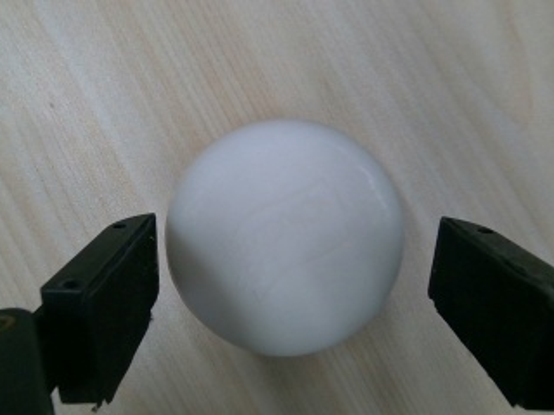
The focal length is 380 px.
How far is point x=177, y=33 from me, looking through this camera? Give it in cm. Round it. 13 centimetres.
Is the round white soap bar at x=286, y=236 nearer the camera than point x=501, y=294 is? Nope.
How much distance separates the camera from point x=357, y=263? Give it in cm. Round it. 10 centimetres.
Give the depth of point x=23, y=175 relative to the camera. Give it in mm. 126 millimetres.
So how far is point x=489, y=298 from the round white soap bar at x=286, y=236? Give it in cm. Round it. 5 centimetres.
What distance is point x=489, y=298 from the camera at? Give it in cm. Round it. 8 centimetres.
